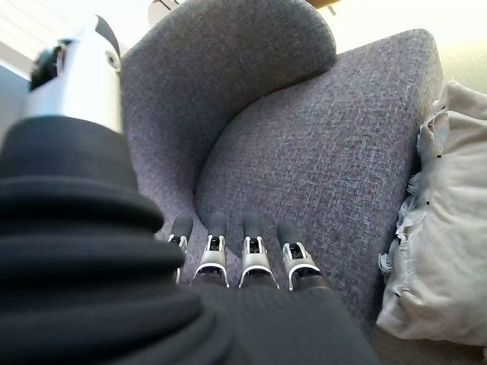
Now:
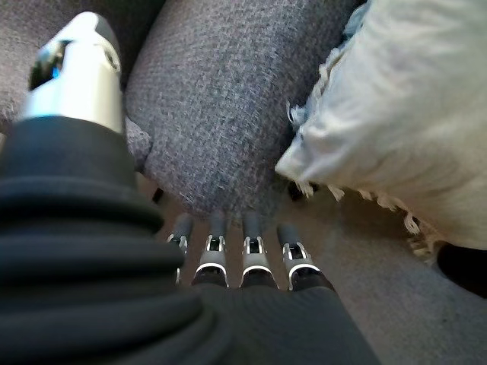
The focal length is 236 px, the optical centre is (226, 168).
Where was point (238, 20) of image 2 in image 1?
[323, 181]
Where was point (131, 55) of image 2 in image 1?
[198, 165]
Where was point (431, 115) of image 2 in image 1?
out of view
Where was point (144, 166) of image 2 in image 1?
hidden
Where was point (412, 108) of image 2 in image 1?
out of view
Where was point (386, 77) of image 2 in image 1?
[472, 254]
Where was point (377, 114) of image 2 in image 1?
[472, 286]
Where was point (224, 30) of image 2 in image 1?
[310, 185]
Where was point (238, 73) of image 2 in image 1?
[335, 230]
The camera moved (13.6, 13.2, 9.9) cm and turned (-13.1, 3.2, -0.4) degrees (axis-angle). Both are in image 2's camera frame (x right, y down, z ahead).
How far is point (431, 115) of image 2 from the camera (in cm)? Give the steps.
Match in image 1: out of view, so can't triangulate
Estimated depth ≈ 23.9 cm
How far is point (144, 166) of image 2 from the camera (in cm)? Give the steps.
Match in image 1: hidden, so can't triangulate
Estimated depth ≈ 41.3 cm
